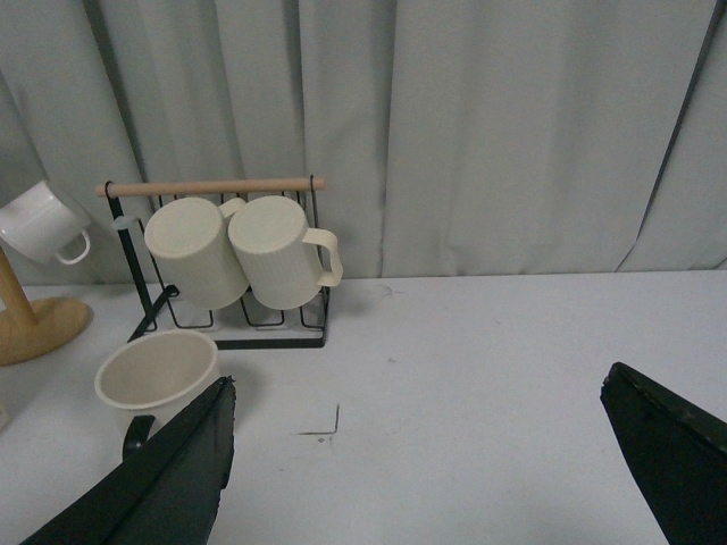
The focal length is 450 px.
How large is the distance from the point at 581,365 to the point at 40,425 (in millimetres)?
549

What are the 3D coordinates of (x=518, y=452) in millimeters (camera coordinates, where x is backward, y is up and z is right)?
(-393, -152, 135)

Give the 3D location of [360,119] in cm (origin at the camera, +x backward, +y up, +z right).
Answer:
(-49.3, 17.3, -0.4)

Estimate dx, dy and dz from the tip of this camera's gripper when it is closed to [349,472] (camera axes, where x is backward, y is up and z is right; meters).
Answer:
(-0.276, -0.140, -0.020)

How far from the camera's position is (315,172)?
0.515 meters

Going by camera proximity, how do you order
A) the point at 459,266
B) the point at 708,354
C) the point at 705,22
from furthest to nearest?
the point at 459,266 → the point at 708,354 → the point at 705,22

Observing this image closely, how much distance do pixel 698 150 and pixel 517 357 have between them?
31.9cm

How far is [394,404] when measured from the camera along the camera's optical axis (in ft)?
1.452

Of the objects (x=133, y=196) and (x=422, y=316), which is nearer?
(x=133, y=196)

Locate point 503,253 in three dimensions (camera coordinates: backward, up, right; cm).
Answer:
(-62.5, 3.4, 19.3)

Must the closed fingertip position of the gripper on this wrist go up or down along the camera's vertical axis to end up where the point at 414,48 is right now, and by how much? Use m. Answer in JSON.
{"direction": "up", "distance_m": 0.249}

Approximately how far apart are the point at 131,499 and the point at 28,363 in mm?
559

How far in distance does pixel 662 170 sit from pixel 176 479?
0.636 m

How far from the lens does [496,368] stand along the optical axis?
0.485 metres

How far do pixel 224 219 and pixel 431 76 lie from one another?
253 millimetres

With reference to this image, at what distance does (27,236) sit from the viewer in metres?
0.470

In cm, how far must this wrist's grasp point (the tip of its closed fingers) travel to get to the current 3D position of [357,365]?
39.9

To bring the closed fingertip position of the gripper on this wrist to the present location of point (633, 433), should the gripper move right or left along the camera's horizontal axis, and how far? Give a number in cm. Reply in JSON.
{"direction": "right", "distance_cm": 4.6}

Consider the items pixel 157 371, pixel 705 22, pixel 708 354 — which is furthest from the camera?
pixel 708 354

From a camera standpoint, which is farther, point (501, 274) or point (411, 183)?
point (501, 274)

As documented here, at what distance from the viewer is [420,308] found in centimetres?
58.5

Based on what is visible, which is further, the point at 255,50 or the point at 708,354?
the point at 708,354

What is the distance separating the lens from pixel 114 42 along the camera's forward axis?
45.6 centimetres

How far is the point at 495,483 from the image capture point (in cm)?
36.7

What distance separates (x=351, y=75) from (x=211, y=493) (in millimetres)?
452

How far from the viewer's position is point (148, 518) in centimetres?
6.6

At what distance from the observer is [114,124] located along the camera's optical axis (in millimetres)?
489
